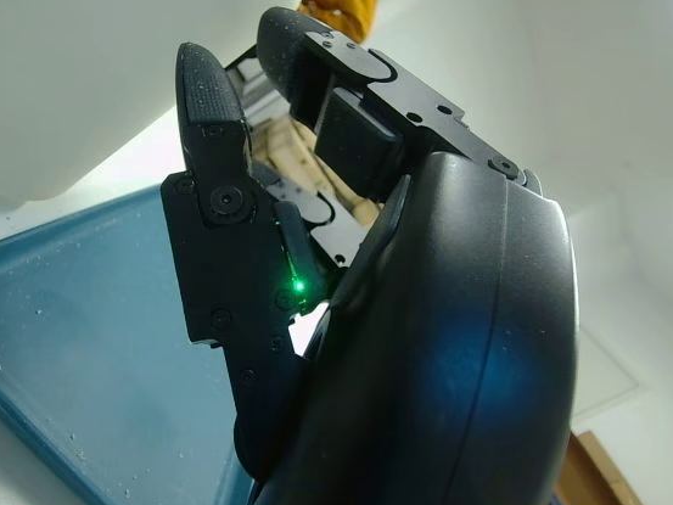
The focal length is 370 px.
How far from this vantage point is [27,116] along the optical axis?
14.0 centimetres

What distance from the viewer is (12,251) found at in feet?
0.52

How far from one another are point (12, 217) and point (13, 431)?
10.1 centimetres

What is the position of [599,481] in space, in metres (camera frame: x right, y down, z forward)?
(1.800, 1.567, 2.628)

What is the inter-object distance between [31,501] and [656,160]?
3.16 meters

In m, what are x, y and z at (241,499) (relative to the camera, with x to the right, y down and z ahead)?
(-0.053, 0.138, 0.206)

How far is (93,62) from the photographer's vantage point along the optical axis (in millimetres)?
137

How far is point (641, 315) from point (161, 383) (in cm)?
367.7

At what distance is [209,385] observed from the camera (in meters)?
0.24

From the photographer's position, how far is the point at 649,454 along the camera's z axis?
103.77 inches

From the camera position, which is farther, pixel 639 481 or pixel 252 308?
pixel 639 481

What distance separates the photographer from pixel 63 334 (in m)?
0.17

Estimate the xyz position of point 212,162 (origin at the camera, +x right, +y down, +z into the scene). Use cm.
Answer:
(-2.7, -2.0, 7.8)

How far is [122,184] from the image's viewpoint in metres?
0.26

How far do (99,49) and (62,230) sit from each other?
103 millimetres

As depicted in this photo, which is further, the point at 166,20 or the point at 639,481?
the point at 639,481

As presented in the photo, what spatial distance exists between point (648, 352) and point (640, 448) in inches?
26.62

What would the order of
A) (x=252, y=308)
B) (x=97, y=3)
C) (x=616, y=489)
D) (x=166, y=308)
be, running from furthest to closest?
(x=616, y=489)
(x=166, y=308)
(x=97, y=3)
(x=252, y=308)

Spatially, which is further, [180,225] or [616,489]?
[616,489]

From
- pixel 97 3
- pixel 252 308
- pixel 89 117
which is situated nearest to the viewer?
pixel 252 308

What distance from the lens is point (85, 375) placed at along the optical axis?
0.17 meters

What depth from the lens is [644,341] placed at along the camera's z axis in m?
2.87

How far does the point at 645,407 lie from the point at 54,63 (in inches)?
146.73
